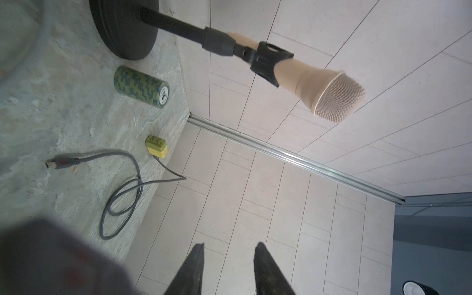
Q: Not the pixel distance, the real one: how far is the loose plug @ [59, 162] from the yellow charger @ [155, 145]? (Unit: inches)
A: 7.2 in.
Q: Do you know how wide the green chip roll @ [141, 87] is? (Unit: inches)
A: 1.4 in.
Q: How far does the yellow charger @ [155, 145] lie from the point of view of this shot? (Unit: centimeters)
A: 36.8 cm.
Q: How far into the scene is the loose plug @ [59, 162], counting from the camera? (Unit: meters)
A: 0.190 m.
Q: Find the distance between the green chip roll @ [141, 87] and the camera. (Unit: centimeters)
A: 23.0 cm.
